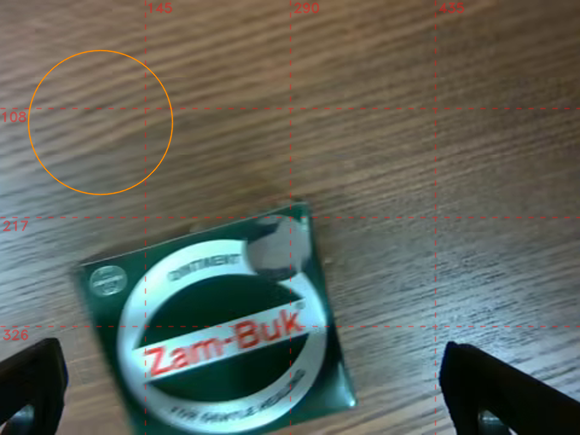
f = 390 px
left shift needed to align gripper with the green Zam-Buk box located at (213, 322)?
yep
